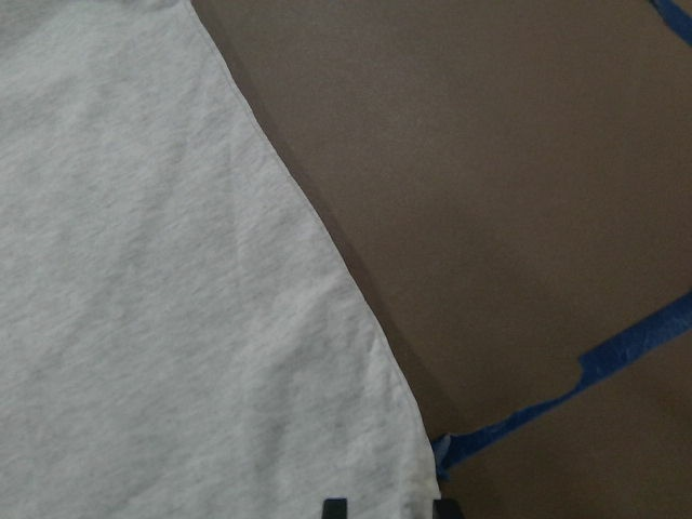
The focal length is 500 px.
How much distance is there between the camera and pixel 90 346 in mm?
212

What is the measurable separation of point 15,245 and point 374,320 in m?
0.18

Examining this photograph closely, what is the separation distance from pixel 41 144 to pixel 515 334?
249 millimetres

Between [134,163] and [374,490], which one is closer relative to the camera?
[374,490]

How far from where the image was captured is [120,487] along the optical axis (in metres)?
0.19

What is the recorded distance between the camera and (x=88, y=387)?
8.11 inches

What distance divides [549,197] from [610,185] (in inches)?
0.90

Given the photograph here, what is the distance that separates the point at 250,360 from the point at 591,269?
0.437 feet

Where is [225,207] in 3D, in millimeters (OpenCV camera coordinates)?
(-54, -23, 223)

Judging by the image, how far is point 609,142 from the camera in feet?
0.66

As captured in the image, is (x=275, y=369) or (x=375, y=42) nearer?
(x=275, y=369)

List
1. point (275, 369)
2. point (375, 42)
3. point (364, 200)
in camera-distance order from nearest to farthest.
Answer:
point (275, 369) → point (364, 200) → point (375, 42)

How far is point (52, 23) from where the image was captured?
29.2cm

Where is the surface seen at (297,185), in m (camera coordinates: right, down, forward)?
(-0.022, -0.032, 0.222)

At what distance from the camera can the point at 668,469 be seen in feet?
0.52

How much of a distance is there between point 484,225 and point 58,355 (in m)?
0.19

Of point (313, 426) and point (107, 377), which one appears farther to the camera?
point (107, 377)

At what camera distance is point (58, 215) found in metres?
0.24

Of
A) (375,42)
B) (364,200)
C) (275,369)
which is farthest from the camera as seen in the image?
(375,42)

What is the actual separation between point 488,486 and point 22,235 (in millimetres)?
234

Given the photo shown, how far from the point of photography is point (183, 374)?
200 millimetres

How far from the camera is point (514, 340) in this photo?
0.593 feet

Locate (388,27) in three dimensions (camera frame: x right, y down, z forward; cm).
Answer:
(2.0, -11.2, 24.2)
